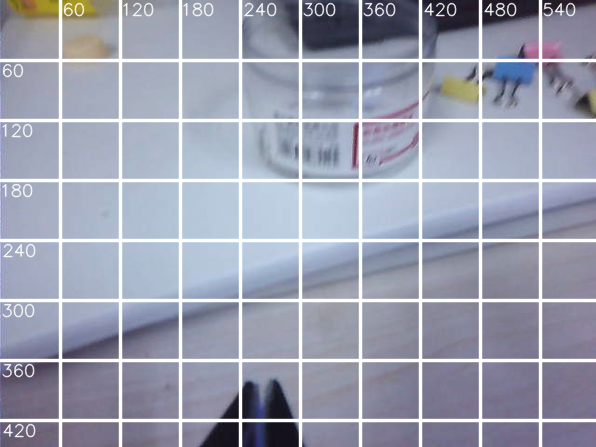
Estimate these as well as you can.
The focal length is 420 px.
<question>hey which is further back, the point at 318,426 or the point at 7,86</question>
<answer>point at 7,86</answer>
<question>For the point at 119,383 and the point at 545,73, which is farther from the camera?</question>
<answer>point at 545,73</answer>
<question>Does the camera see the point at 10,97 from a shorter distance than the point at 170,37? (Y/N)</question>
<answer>Y</answer>
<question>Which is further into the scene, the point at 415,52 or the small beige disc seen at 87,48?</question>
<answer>small beige disc seen at 87,48</answer>
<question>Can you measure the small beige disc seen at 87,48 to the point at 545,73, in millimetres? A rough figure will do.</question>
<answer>345</answer>
